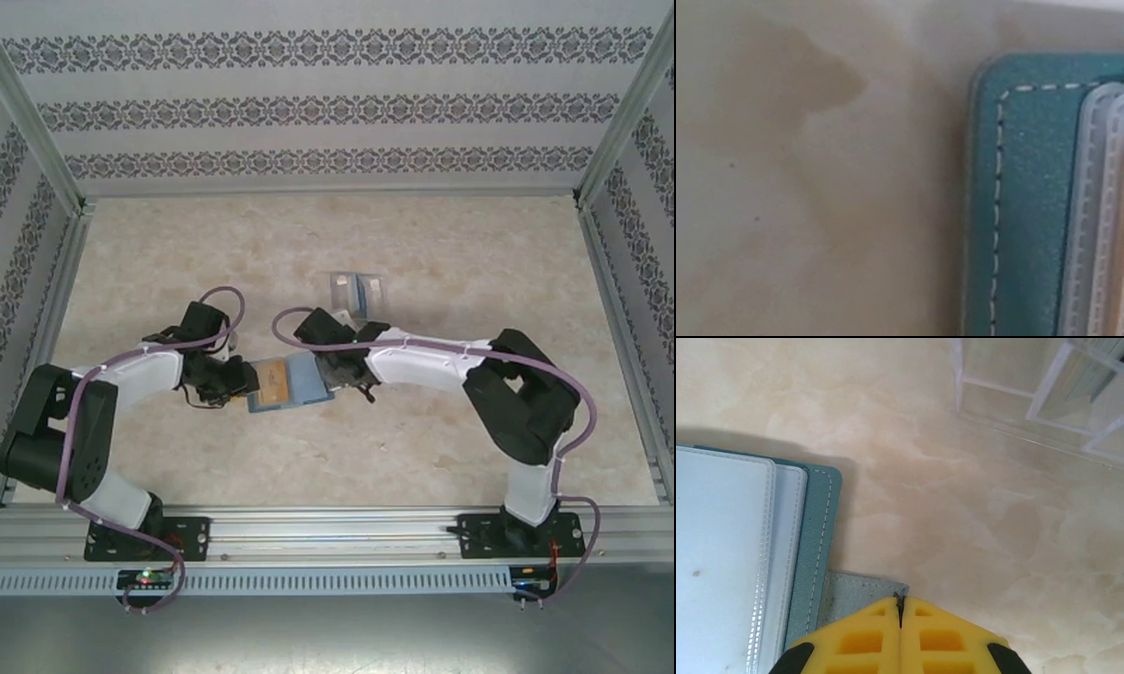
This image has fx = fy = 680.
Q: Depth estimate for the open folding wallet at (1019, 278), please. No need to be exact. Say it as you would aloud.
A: eight centimetres
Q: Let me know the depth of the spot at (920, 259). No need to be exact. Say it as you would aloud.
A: eight centimetres
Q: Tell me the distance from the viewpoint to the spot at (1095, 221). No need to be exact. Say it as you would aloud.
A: eight centimetres
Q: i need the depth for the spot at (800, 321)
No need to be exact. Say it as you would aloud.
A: eight centimetres
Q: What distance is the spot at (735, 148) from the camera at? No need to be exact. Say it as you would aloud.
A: seven centimetres
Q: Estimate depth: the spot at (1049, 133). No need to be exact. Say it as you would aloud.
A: eight centimetres
